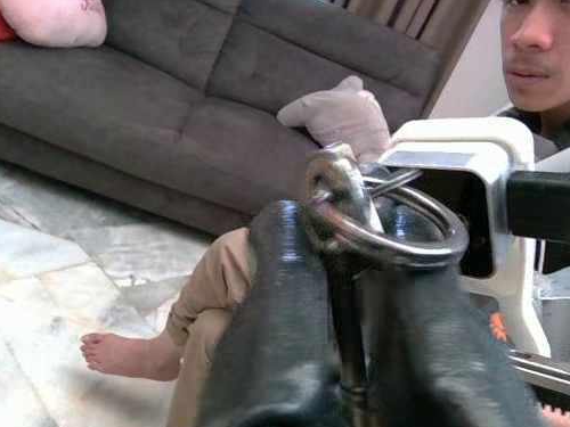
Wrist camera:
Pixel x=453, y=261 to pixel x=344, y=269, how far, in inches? 0.7 inches.
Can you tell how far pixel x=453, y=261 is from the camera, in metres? 0.073 metres.
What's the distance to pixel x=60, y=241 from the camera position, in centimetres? 139.6 centimetres.
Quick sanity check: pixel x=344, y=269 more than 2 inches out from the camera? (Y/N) Y.
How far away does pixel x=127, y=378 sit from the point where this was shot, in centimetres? 108.5 centimetres.
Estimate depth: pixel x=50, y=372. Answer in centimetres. 103.1 centimetres.
